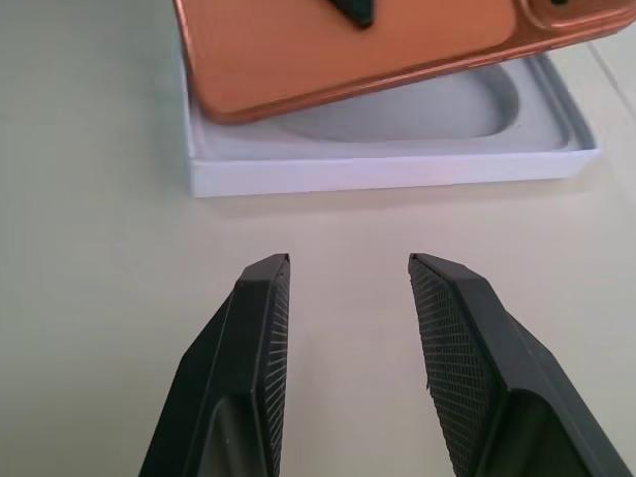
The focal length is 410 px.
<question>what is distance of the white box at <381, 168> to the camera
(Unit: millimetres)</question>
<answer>That's 165 mm.</answer>
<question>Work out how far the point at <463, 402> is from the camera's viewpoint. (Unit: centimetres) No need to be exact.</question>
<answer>Approximately 7 cm.</answer>
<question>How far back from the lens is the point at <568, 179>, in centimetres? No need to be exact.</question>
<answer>Depth: 21 cm.</answer>
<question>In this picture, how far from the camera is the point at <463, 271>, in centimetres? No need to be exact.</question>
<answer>8 cm.</answer>
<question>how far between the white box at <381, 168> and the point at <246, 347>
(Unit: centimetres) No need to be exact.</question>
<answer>12 cm or so.</answer>
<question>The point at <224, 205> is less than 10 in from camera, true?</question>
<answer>Yes.</answer>
